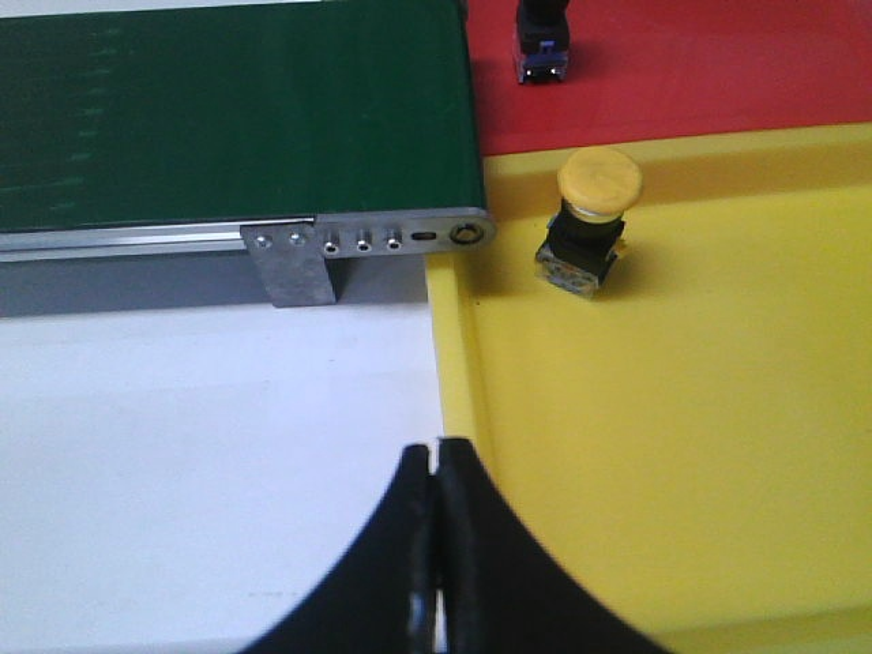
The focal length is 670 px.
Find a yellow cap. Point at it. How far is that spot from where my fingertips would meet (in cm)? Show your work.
Where the fingertips would meet: at (449, 495), depth ≈ 11.7 cm
Yellow cap: at (601, 180), depth ≈ 29.5 cm
Forward = object depth − fingertip depth = 29.5 − 11.7 = 17.8 cm
Right of the fingertips ≈ 7.2 cm
Down from the fingertips ≈ -8.9 cm
Straight-line distance = √(forward² + right² + down²) = √(17.8² + 7.2² + (-8.9)²) = 21.2 cm
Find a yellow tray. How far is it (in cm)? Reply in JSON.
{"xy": [671, 423], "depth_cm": 31.8}
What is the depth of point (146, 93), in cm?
33.9
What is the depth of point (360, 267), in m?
0.370
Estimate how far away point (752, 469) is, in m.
0.305
